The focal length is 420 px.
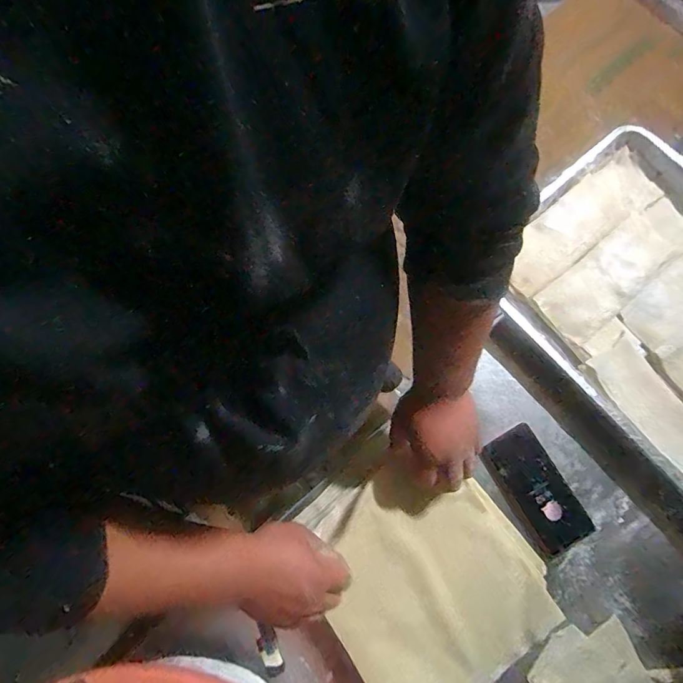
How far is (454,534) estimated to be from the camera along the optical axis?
53.3cm

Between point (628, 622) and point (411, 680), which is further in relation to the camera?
point (628, 622)

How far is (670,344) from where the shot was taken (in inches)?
23.68

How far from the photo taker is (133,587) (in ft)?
1.092

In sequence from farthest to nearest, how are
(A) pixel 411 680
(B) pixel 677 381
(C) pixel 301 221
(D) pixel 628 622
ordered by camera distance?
1. (B) pixel 677 381
2. (D) pixel 628 622
3. (A) pixel 411 680
4. (C) pixel 301 221

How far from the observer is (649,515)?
22.00 inches

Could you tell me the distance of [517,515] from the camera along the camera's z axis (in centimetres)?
56.1

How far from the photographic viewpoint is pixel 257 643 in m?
0.511

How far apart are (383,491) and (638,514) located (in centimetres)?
35.4

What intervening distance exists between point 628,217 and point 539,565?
1.718 ft

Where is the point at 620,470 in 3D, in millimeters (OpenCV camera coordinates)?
(380, 175, 569)

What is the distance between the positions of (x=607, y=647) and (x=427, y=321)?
48.3 cm

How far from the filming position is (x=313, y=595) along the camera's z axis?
42.0cm

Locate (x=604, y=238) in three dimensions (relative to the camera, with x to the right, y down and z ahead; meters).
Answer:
(0.399, -0.156, 0.636)

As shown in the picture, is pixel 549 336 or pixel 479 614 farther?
pixel 549 336

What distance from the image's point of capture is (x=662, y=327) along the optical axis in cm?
60.5

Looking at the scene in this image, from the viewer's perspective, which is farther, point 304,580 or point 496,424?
point 496,424

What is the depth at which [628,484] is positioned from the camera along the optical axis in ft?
1.862

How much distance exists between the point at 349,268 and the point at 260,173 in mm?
122

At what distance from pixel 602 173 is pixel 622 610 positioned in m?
0.621

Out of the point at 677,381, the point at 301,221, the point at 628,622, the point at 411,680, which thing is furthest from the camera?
the point at 677,381

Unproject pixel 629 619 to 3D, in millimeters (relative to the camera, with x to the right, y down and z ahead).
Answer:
(367, 353, 533)

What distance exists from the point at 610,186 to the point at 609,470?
16.91 inches
